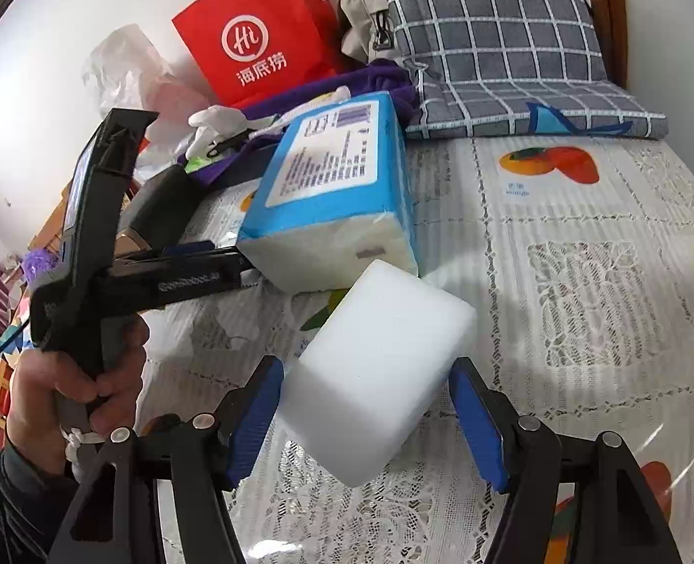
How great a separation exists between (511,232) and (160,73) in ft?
2.028

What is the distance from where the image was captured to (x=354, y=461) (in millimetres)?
93

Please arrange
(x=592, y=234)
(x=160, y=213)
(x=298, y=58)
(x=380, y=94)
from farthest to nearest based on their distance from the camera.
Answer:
(x=298, y=58) > (x=160, y=213) > (x=380, y=94) > (x=592, y=234)

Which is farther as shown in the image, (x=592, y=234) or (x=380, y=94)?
(x=380, y=94)

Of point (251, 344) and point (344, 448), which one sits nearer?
point (344, 448)

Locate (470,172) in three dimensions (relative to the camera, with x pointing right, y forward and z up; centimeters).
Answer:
(9.2, 20.6, 8.3)

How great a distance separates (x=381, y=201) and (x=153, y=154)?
0.559 m

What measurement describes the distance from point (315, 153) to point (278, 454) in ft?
0.573

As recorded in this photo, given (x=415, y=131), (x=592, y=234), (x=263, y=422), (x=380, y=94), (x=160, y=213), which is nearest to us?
(x=263, y=422)

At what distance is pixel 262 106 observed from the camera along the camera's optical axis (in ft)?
1.434

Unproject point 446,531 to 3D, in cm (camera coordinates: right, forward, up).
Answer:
(3.8, 8.8, -10.2)

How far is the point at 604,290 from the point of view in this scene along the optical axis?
0.393 feet

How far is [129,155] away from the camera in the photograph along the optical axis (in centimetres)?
11.5

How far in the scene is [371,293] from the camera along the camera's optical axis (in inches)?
4.67

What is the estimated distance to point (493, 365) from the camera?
0.125m

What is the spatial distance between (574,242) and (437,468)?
14.5 cm

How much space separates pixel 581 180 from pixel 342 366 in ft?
0.684

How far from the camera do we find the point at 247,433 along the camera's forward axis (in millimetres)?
77

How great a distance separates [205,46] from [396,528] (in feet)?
2.045

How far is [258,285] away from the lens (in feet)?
0.701

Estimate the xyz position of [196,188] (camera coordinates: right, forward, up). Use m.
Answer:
(-0.190, 0.337, 0.115)

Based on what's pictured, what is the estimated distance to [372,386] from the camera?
99mm
